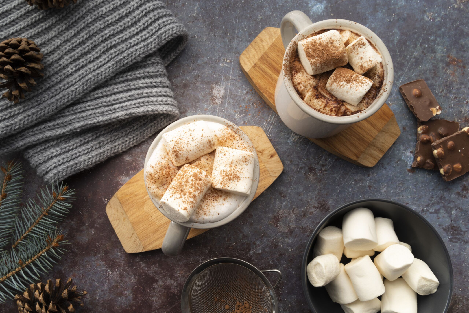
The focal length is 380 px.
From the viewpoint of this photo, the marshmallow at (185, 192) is 272 millimetres away.
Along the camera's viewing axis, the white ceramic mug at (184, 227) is 302 millimetres out.
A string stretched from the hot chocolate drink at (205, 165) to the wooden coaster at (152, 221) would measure 105 millimetres.
